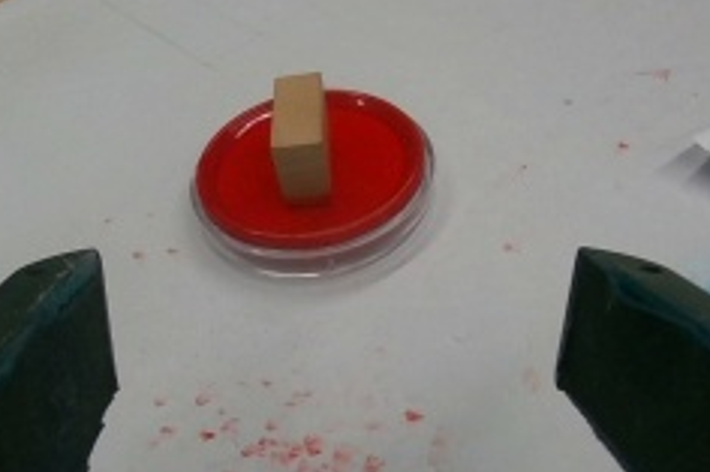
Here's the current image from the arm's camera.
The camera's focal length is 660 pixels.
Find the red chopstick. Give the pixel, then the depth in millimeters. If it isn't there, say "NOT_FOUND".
NOT_FOUND
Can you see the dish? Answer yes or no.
Yes.
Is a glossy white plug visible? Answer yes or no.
No.
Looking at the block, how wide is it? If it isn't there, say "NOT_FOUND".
About 16 mm.
